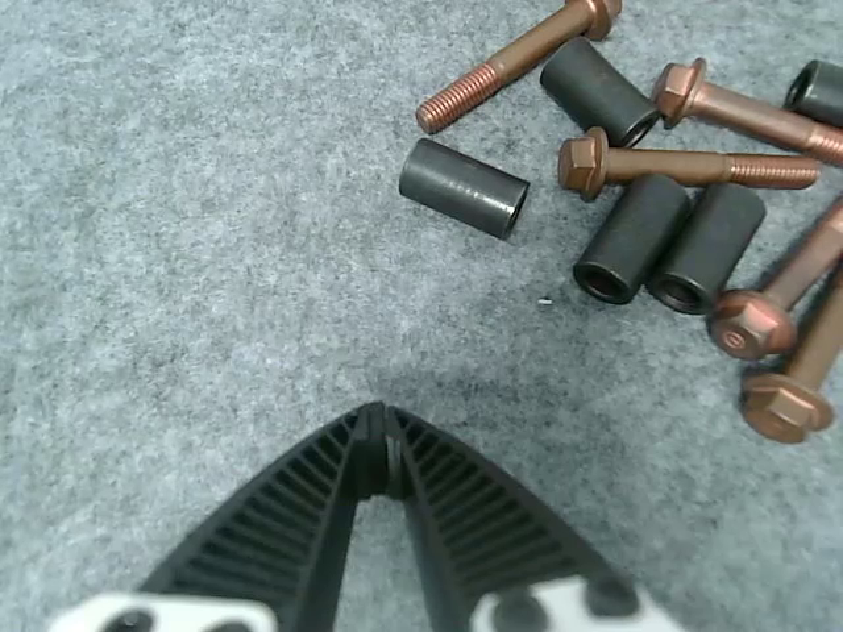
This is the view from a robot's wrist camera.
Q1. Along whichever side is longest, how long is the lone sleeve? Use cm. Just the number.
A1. 3.5

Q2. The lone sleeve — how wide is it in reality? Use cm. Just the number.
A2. 1.7

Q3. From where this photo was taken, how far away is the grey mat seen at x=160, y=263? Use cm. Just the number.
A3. 17.5

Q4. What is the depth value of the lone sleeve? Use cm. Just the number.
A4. 16.4

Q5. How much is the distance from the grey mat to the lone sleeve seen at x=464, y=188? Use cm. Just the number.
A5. 9.1

